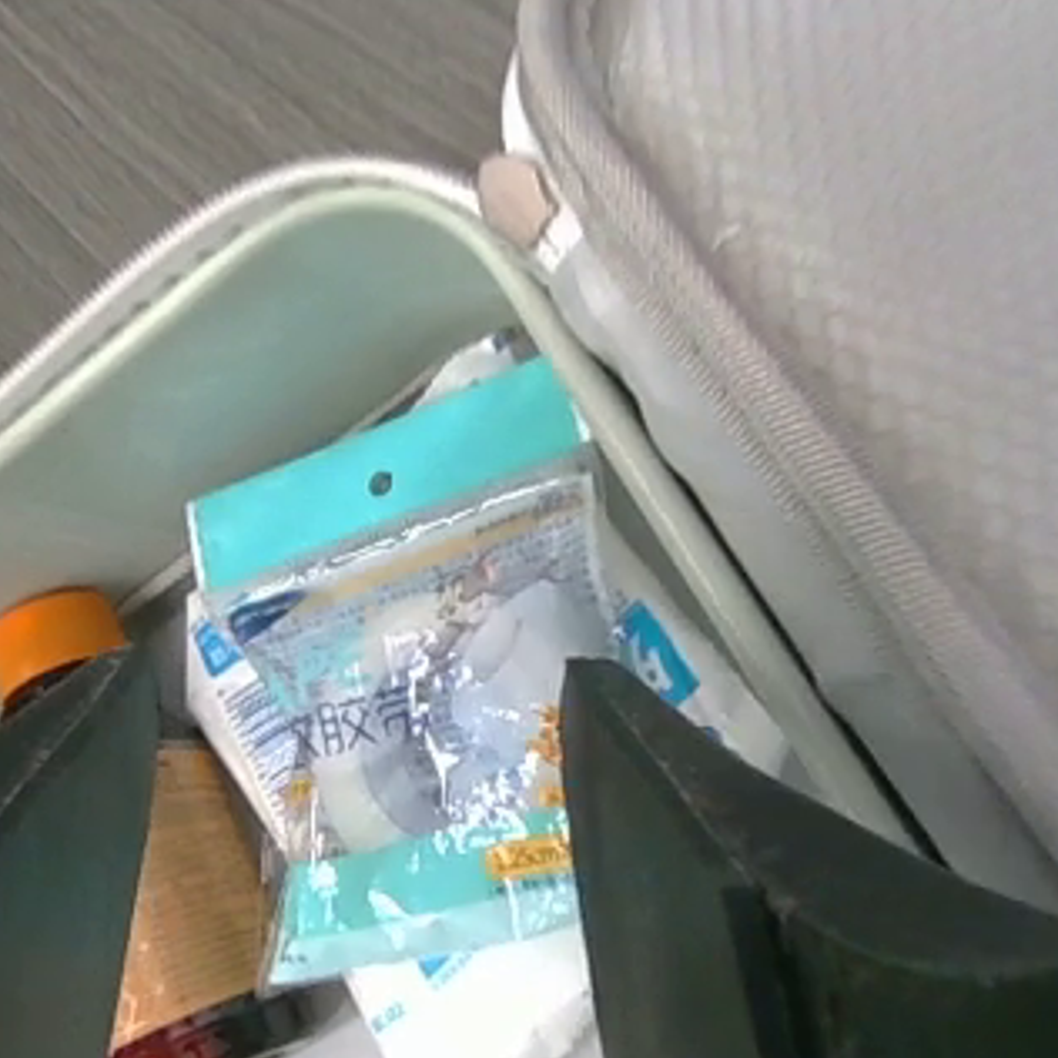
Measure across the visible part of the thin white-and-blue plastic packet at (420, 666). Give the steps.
Actual size ≈ 9.1 cm
Opposite edges: (378, 426), (471, 950)
Size in the image = sqrt((471 - 378)^2 + (950 - 426)^2) = 532 px
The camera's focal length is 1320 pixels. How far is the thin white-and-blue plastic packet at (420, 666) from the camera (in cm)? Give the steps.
Distance from the camera = focal length * actual size / size in the image = 1320 * 9.1 / 532 = 22.6 cm
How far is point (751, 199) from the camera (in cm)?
15.2
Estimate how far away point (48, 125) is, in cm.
34.3
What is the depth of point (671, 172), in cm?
15.6
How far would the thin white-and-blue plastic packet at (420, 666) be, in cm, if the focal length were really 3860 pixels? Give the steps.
Distance from the camera = focal length * actual size / size in the image = 3860 * 9.1 / 532 = 66.0 cm
